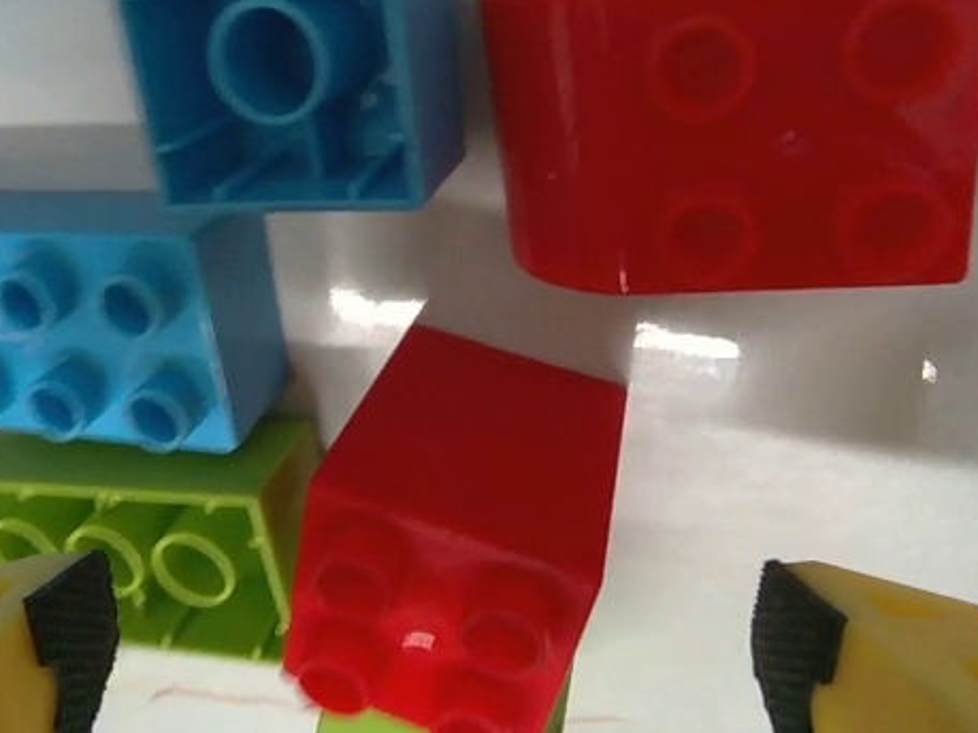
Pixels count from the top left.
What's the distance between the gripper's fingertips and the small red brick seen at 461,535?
approx. 1.4 centimetres
